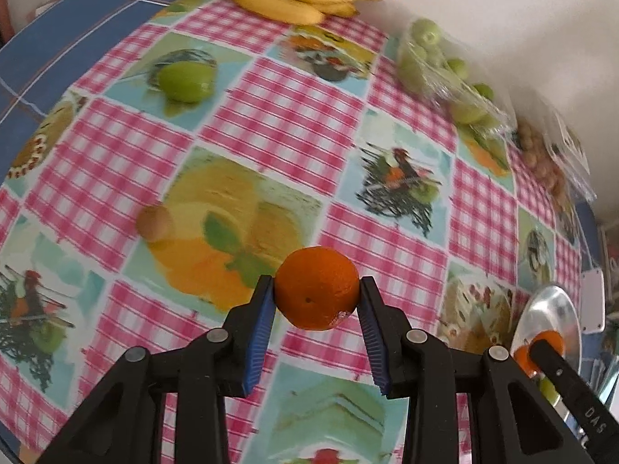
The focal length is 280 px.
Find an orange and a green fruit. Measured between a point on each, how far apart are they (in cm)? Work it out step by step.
Orange: at (317, 282), depth ~ 10.0 cm
Green fruit: at (183, 81), depth ~ 19.8 cm
Difference in the image plane ~ 17.2 cm
Depth difference = 19.8 - 10.0 = 9.8 cm
Total distance = sqrt(difference in the image plane**2 + depth difference**2) = sqrt(17.2**2 + 9.8**2) = 19.8 cm
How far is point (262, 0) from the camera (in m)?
0.280
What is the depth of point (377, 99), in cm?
28.8
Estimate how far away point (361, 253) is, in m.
0.216
